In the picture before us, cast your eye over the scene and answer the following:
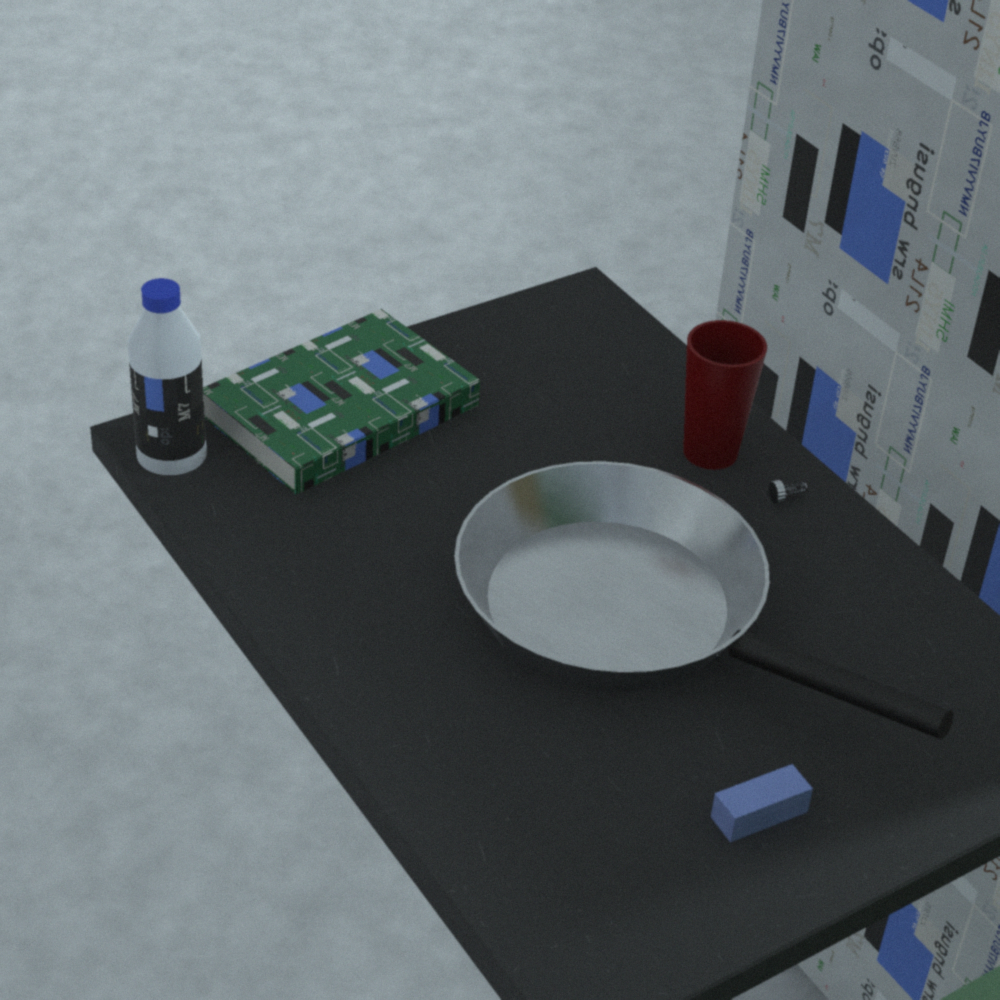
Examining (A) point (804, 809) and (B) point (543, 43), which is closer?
(A) point (804, 809)

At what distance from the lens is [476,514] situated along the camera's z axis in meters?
1.55

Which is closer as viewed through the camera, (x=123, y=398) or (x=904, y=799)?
(x=904, y=799)

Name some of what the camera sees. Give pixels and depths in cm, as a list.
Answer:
- cup (720,390): 161.5 cm
- pan (637,586): 155.4 cm

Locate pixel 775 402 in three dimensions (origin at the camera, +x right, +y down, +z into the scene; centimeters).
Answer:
(28.1, -9.9, 202.7)

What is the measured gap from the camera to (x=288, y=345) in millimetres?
3248

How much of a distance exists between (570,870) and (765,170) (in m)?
0.84

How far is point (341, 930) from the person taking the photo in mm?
2352

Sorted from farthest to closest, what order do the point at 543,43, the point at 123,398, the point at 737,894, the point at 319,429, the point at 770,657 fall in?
the point at 543,43 > the point at 123,398 > the point at 319,429 > the point at 770,657 > the point at 737,894

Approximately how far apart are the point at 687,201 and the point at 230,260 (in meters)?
0.85

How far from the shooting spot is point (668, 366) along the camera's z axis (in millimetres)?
1788

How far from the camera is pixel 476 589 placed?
59.67 inches

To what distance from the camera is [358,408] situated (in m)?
1.67

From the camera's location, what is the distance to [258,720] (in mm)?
2604

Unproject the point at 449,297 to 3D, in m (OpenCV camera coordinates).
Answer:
(-0.086, -0.344, 3.379)

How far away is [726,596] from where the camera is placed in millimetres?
1549

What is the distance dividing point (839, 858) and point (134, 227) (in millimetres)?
2418

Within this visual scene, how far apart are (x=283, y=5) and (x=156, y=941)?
95.24 inches
